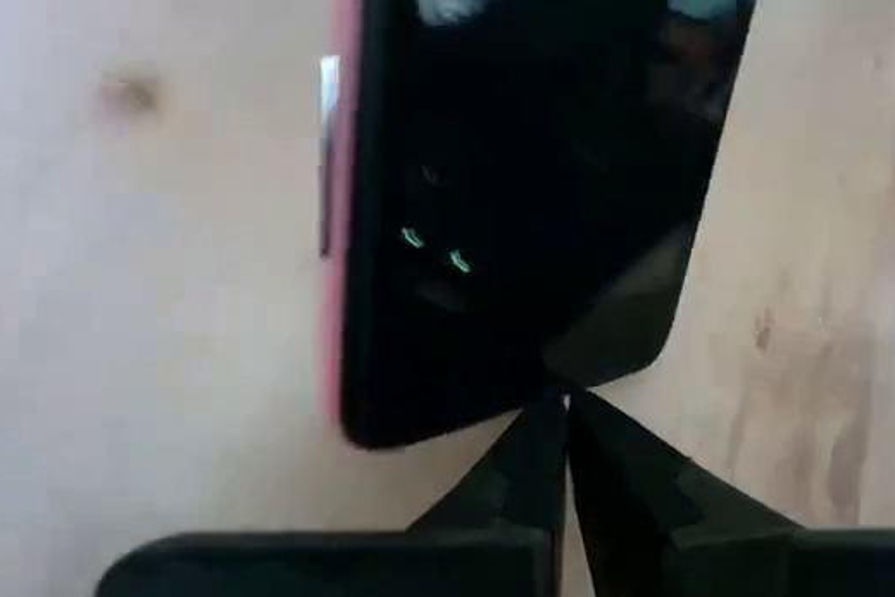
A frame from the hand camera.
Input: How far apart are the jaw tips and the pink-cased smartphone at (x=516, y=192), in centimeters?
Output: 4.6
